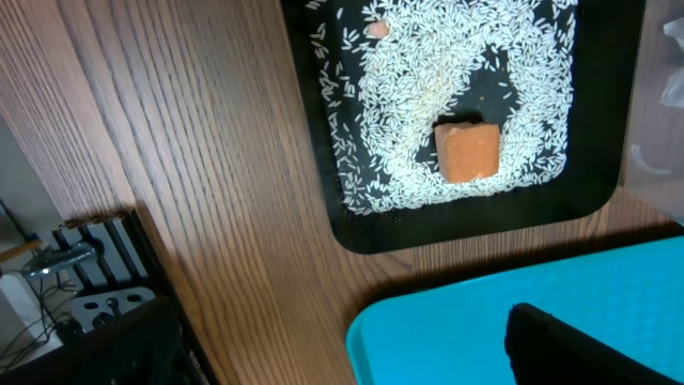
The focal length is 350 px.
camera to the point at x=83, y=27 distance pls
0.211 meters

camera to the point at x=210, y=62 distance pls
0.220 meters

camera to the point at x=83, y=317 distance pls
0.272 meters

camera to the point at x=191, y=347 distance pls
0.308 meters

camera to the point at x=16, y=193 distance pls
1.050 meters

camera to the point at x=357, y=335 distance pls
0.312 meters

